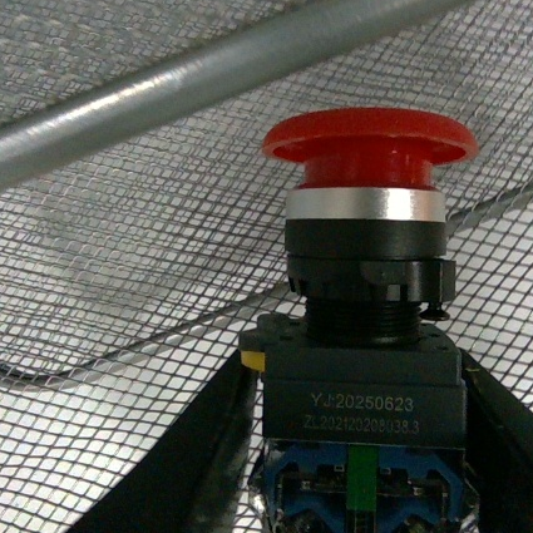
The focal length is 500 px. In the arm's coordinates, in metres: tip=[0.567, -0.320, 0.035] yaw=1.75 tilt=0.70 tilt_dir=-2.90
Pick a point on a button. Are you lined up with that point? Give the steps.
Button: pixel (365, 245)
Spot straight below the gripper: (343, 344)
Gap right in the image ≈ 0.003 m
Gap up in the image ≈ 0.017 m
Image right, in the arm's axes = (cos(yaw), sin(yaw)) = (cos(1.75), sin(1.75)) = (-0.178, 0.984)
Image up, in the arm's axes = (-sin(yaw), cos(yaw)) = (-0.984, -0.178)
Move = gap right × image right + gap up × image up = 0.003 × (-0.178, 0.984) + 0.017 × (-0.984, -0.178) = (-0.017, 0.000) m
New position = tip + move = (0.567, -0.320) + (-0.017, 0.000) = (0.550, -0.320) m
Distance to move = √((-0.017)² + 0.000²) = 0.017 m
Lined up (within 0.02 m)? 0.017 < 0.02, so yes
